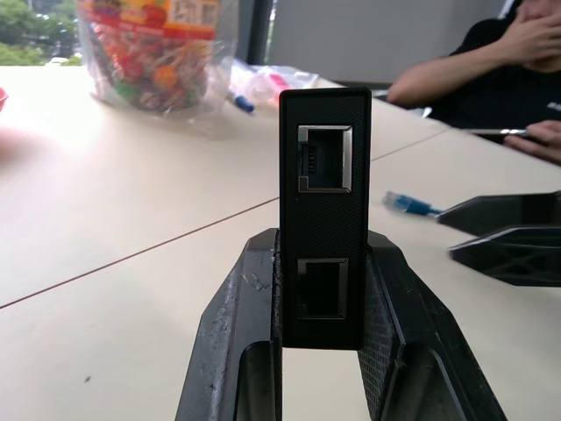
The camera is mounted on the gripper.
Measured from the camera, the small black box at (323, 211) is 78 mm away.
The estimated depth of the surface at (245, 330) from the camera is 61 mm.
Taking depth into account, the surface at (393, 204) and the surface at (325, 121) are 230 mm apart.
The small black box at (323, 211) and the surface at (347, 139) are 17 mm apart.
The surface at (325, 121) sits 76 mm from the camera.
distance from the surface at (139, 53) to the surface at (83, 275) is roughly 247 mm
